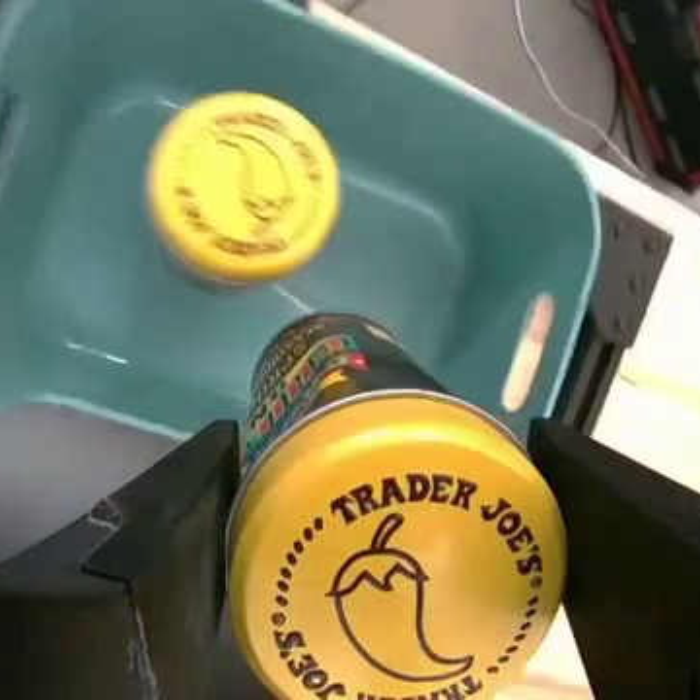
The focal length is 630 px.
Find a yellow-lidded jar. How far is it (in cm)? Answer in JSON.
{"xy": [387, 555], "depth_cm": 8.0}
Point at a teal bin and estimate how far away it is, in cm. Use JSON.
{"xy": [535, 222], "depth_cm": 25.0}
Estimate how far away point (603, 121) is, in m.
1.282
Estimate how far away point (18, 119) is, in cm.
19.7
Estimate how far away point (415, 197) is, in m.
0.287
